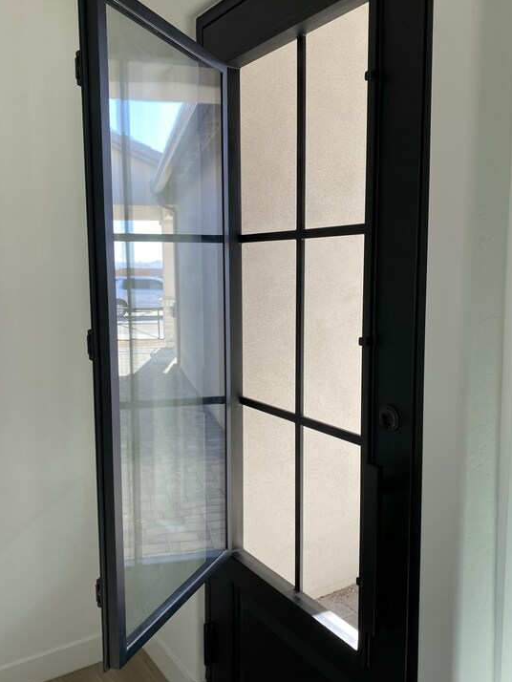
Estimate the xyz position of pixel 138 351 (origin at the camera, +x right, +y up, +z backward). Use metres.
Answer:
(-0.29, -0.03, -1.58)

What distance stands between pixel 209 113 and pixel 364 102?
0.44m

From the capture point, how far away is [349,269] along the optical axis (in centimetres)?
156

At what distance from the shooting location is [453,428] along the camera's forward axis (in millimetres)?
1129

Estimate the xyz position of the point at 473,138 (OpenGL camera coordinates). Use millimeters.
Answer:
(371, 346, -1074)

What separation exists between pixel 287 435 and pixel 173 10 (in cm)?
133

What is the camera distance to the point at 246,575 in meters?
1.78

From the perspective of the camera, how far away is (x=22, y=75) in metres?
2.10

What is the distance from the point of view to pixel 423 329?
3.89 ft

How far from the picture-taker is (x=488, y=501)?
1169 mm

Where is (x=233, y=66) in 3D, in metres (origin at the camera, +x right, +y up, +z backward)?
(-0.06, 0.75, -1.74)

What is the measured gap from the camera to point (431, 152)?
1152 millimetres

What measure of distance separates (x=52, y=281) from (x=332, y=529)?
126cm

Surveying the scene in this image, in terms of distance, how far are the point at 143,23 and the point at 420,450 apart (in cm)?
111

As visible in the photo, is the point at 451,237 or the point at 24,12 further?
the point at 24,12

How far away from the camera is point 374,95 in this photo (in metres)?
1.25

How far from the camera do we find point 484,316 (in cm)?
112

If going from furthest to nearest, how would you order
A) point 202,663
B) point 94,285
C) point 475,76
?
point 202,663, point 94,285, point 475,76

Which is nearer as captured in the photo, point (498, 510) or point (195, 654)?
point (498, 510)

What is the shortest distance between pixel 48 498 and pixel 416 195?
1.71 metres

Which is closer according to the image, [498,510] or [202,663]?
[498,510]

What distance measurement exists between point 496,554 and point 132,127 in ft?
3.98

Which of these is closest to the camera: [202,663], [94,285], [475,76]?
[475,76]
